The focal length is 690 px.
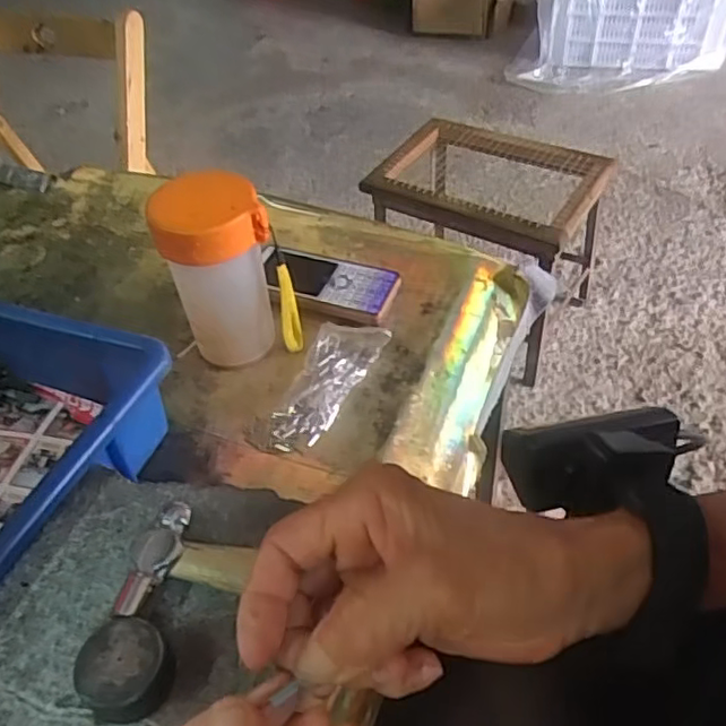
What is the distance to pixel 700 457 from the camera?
1074 mm

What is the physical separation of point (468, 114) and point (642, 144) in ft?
1.536

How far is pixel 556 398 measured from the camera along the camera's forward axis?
3.868 feet

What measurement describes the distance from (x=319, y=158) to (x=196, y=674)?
5.214ft

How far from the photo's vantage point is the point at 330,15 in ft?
8.110

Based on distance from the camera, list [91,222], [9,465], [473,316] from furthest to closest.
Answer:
[91,222], [473,316], [9,465]

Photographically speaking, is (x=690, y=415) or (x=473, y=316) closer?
(x=473, y=316)

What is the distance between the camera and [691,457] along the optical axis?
1.074 meters

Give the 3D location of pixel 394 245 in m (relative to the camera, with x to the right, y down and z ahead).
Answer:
(0.027, -0.103, 0.599)

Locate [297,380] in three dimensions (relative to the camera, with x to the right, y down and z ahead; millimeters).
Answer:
(-47, 13, 497)

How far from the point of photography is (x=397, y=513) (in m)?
0.229

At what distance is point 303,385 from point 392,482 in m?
0.264

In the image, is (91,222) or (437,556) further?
(91,222)

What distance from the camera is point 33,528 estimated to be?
1.183 feet

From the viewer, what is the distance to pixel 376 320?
525 mm

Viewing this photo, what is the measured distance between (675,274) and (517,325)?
962mm

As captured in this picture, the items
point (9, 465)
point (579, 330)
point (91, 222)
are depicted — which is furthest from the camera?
point (579, 330)

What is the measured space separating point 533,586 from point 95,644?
19.5 cm

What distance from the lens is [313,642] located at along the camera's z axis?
226 millimetres

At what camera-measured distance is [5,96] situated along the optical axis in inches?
73.70

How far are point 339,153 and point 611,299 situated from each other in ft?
2.631

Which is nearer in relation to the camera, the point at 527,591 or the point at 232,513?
the point at 527,591

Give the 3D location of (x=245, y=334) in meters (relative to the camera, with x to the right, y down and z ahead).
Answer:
(-0.086, -0.021, 0.502)
